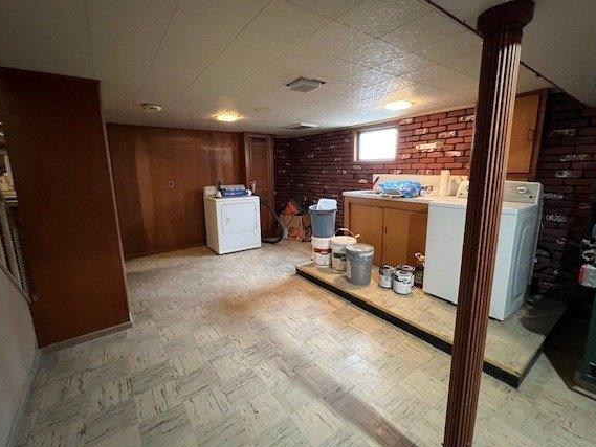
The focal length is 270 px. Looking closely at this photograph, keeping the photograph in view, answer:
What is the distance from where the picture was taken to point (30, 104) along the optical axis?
1.94m

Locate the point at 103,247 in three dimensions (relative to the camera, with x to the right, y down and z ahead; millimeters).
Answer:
(-1668, 203, 2325)

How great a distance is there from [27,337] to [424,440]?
272 cm

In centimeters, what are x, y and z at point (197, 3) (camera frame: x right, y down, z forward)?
(-44, -97, 117)

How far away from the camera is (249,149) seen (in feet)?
17.4

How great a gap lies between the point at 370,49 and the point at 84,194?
2401 mm

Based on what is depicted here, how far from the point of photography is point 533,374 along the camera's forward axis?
1828mm

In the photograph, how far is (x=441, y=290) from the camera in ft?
8.44

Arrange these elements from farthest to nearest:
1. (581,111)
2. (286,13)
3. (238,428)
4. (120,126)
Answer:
(120,126)
(581,111)
(238,428)
(286,13)

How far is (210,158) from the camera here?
5.08 m

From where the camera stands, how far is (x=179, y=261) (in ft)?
14.4

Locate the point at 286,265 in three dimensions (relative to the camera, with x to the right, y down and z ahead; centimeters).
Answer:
(-17, 63, 405)

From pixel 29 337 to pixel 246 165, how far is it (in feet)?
12.9

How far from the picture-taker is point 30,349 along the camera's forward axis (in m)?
2.02

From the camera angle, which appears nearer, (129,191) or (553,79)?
(553,79)

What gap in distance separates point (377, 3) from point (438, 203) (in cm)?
179

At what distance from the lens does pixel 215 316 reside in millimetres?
2665

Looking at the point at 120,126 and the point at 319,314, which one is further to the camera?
the point at 120,126

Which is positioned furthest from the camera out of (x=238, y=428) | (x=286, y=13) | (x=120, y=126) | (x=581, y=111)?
(x=120, y=126)

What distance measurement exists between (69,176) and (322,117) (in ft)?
9.52

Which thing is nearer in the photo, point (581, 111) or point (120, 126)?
point (581, 111)

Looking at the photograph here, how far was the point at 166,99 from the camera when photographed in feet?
9.23

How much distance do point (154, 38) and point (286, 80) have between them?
1010 mm
